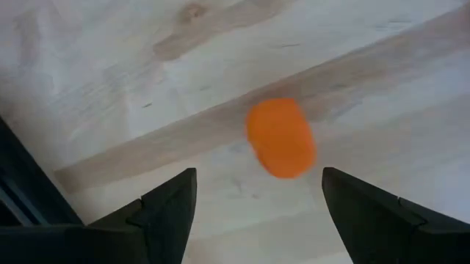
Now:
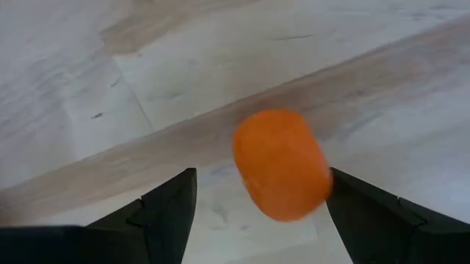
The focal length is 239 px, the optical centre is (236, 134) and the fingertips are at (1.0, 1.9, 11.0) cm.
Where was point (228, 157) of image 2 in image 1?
[243, 136]
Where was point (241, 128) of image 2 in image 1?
[251, 114]
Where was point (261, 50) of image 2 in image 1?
[266, 54]
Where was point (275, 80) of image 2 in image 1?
[276, 76]
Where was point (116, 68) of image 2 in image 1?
[163, 70]
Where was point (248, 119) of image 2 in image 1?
[256, 107]
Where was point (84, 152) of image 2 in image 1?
[137, 132]
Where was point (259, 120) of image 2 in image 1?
[264, 107]
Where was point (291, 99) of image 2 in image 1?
[288, 90]
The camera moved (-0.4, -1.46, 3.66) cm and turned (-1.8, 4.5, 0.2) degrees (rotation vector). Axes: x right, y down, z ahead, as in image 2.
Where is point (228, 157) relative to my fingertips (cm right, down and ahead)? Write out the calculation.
Match in image 1: (243, 136)
Lens distortion: small
Corrected for the turn = (243, 136) rotated by (1.8, -4.5, -0.2) degrees = (224, 128)
Parallax in y = 128 − 157 = -29 px
Pixels from centre = 128 − 134 = -6 px
Depth = (focal length × move down − pixels from centre × move ahead) ÷ parallax = (239 × (-1.46) − (-6) × 3.66) ÷ (-29) = (-348.94 − (-21.96)) ÷ (-29) = -326.98 ÷ (-29) = 11.3 cm
Right of the camera = (x − centre x) × depth ÷ focal length = (228 − 236) × 11.3 ÷ 239 = -0.4 cm
Down from the camera = (y − centre y) × depth ÷ focal length = (157 − 134) × 11.3 ÷ 239 = 1.1 cm
Offset = (right, down, depth) − fingertips = (-0.4, 1.1, 11.3) − (1.0, 1.9, 11.0) = (-1.4, -0.8, 0.3) cm
Would closing now pinch that exact spot? maybe
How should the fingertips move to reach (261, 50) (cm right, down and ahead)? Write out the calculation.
Match in image 1: (266, 54)
Lens distortion: small
Corrected for the turn = (266, 54) rotated by (1.8, -4.5, -0.2) degrees = (247, 46)
Parallax in x = 247 − 261 = -14 px
Pixels from centre = 247 − 236 = 11 px
Depth = (focal length × move right − pixels from centre × move ahead) ÷ parallax = (239 × (-0.4) − 11 × 3.66) ÷ (-14) = (-95.6 − 40.26) ÷ (-14) = -135.86 ÷ (-14) = 9.7 cm
Right of the camera = (x − centre x) × depth ÷ focal length = (261 − 236) × 9.7 ÷ 239 = 1.0 cm
Down from the camera = (y − centre y) × depth ÷ focal length = (50 − 134) × 9.7 ÷ 239 = -3.4 cm
Offset = (right, down, depth) − fingertips = (1.0, -3.4, 9.7) − (1.0, 1.9, 11.0) = (0.0, -5.3, -1.3) cm
Would closing now pinch that exact spot? no
